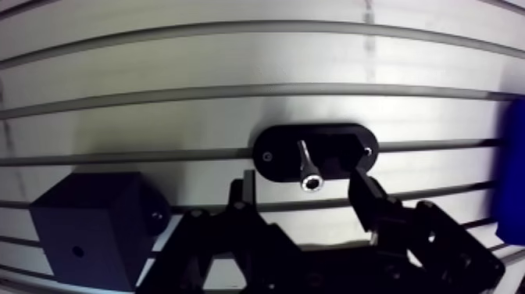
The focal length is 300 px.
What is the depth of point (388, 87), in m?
0.234
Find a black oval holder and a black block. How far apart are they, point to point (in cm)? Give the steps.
Black oval holder: at (273, 148), depth ≈ 23.1 cm
Black block: at (86, 227), depth ≈ 18.2 cm
Gap in the image plane ≈ 14.4 cm
Depth gap = 23.1 − 18.2 = 4.9 cm
Distance = √(gap in the image plane² + depth gap²) = √(14.4² + 4.9²) = 15.2 cm
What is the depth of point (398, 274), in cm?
7.8
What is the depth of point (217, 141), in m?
0.239
